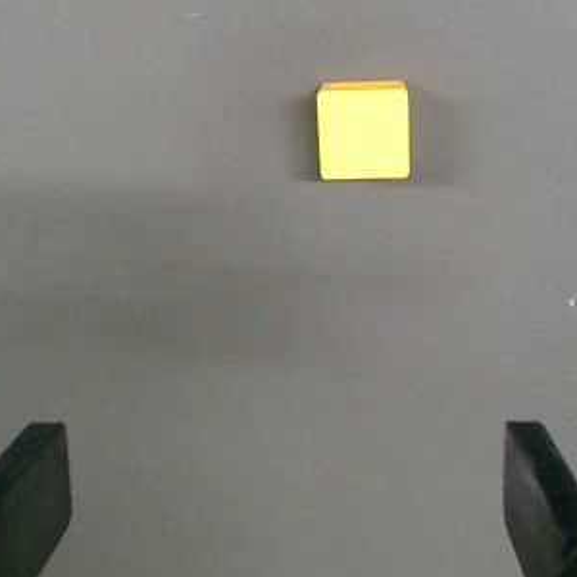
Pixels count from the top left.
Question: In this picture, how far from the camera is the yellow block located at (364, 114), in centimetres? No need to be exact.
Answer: 41

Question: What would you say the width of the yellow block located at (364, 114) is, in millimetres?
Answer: 50

